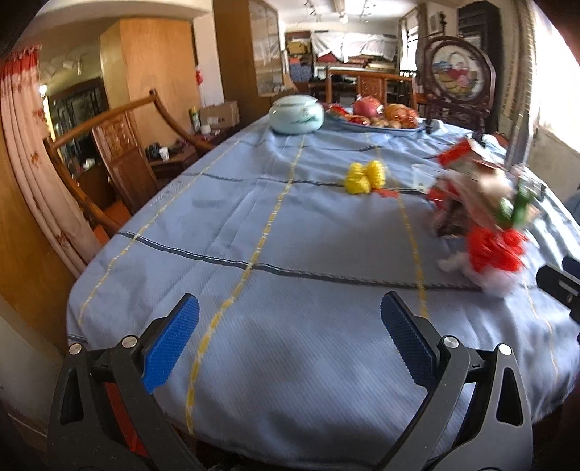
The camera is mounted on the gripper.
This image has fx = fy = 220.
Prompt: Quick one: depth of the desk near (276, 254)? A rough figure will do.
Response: Estimated at 8 inches.

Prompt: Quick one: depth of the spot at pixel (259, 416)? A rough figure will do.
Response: Estimated at 4 inches.

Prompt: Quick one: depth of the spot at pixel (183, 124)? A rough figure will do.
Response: Estimated at 77 inches.

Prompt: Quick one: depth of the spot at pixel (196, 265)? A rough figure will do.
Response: Estimated at 8 inches.

